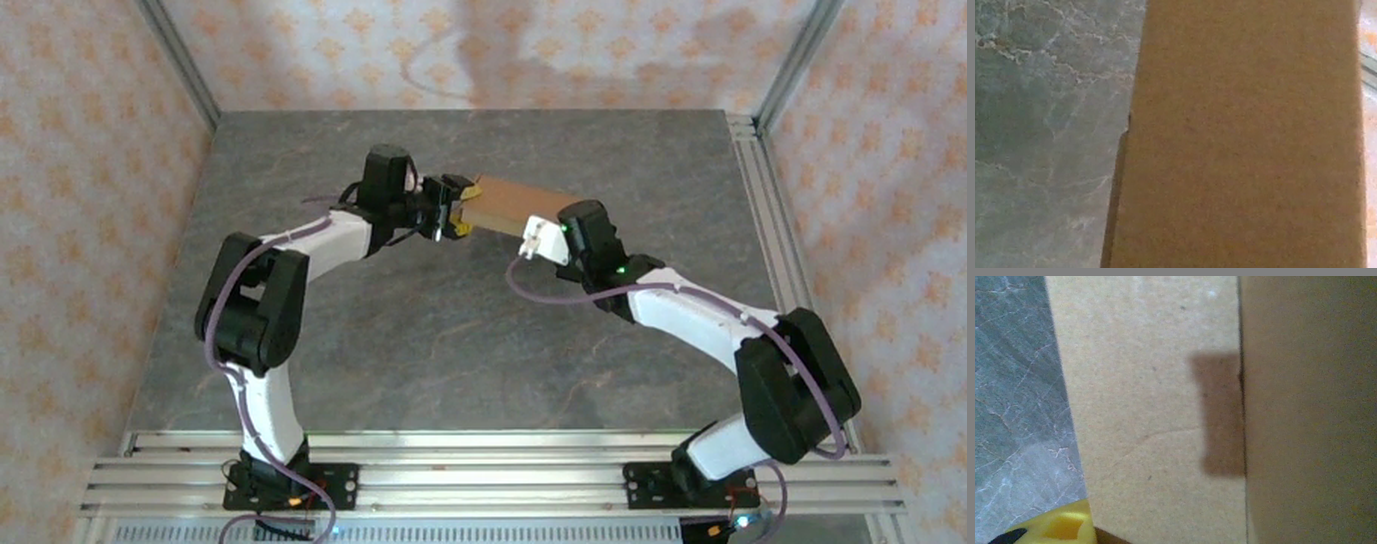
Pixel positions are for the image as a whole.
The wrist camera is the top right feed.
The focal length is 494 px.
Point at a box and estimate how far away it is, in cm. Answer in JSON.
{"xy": [1241, 208], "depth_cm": 7.5}
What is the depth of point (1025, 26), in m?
0.170
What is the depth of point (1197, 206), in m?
0.075
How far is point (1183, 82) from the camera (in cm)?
8.1
